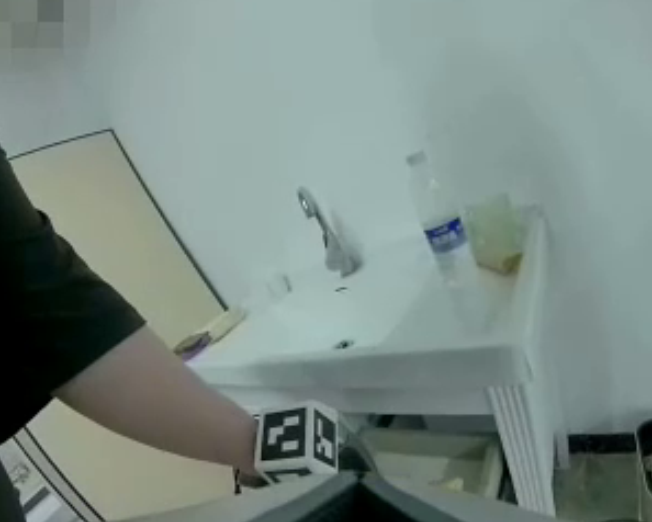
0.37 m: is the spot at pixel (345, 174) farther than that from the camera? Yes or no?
Yes.
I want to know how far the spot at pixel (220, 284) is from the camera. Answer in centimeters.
I'd estimate 146.9 cm.
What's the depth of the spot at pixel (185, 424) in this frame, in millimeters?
Close to 297 mm.
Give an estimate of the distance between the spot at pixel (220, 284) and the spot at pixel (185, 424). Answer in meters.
I'd say 1.219 m.
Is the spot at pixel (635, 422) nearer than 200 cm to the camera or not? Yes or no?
Yes.
